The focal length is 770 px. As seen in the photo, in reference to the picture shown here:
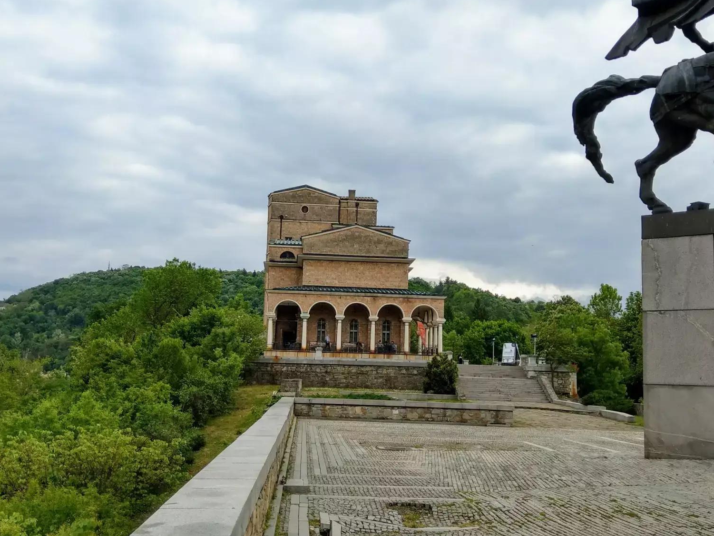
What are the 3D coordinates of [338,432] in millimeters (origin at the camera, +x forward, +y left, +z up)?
(16042, 364, -3390)

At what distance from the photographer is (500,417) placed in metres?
20.1

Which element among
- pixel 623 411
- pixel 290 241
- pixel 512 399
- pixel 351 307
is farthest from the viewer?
pixel 290 241

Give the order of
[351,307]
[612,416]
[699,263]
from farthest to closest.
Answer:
[351,307]
[612,416]
[699,263]

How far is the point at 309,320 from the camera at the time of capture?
4586 centimetres

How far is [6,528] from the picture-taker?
9.62 meters

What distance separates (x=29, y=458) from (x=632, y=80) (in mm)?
11807

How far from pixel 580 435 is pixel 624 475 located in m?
7.22

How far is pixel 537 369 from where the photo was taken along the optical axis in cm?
3767

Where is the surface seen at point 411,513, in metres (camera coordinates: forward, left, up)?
(6.91, -0.48, -2.17)

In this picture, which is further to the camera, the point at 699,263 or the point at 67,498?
the point at 67,498

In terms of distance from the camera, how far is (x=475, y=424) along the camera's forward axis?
65.6 ft

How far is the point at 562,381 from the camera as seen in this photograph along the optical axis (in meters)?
37.0

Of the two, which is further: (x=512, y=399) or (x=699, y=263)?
(x=512, y=399)

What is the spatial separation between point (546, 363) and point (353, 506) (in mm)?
32090

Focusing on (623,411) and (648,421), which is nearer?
(648,421)

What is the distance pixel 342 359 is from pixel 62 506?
2589 cm

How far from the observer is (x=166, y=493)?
15359 mm

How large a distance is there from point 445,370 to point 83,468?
21.4 metres

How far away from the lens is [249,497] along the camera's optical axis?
14.0 ft

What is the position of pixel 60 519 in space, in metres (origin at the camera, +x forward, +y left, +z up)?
(12.01, 4.50, -3.82)

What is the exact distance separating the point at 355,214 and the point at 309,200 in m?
3.63

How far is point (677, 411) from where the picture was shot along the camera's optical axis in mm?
10052
